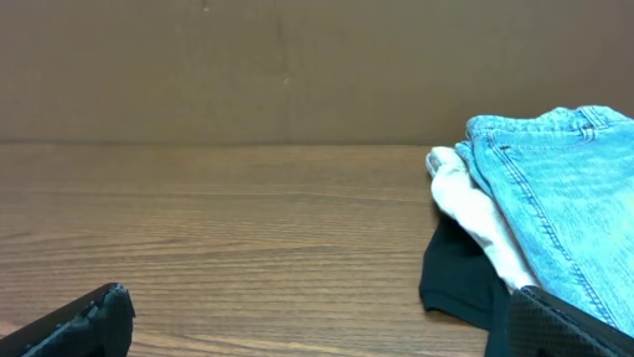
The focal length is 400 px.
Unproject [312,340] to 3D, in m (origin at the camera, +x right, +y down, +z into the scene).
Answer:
(-0.004, 0.124, 0.314)

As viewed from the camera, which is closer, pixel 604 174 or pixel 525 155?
pixel 604 174

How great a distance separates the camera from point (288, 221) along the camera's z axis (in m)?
0.46

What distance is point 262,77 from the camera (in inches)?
23.39

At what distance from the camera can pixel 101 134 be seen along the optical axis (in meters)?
0.68

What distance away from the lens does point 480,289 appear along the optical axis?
32.8cm

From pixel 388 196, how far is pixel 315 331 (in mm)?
218

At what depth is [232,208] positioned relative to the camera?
0.49 m

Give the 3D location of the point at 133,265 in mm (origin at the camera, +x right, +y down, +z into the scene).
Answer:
(-182, 86, 403)

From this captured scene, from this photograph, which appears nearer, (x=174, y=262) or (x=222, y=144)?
(x=174, y=262)

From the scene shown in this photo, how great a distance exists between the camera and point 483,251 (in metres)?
0.36

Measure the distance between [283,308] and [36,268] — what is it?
261 mm

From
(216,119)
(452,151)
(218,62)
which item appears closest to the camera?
(452,151)

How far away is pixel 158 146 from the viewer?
66.9 cm

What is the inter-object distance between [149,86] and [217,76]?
0.11m

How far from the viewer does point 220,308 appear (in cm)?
34.8

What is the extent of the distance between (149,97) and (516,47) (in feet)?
1.80
